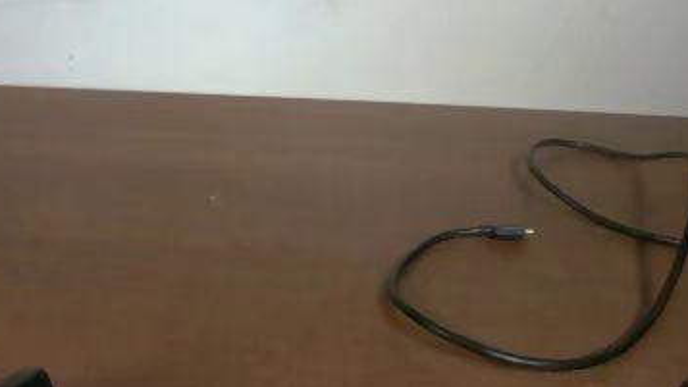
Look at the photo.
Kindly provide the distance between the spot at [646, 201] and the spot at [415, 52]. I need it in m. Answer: 0.250
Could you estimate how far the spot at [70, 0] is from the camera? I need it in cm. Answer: 60.8
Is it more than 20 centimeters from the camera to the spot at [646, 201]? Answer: Yes
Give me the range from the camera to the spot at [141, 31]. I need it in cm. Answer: 61.5
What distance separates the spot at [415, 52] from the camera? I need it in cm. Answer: 59.6
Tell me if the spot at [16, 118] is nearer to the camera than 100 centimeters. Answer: Yes
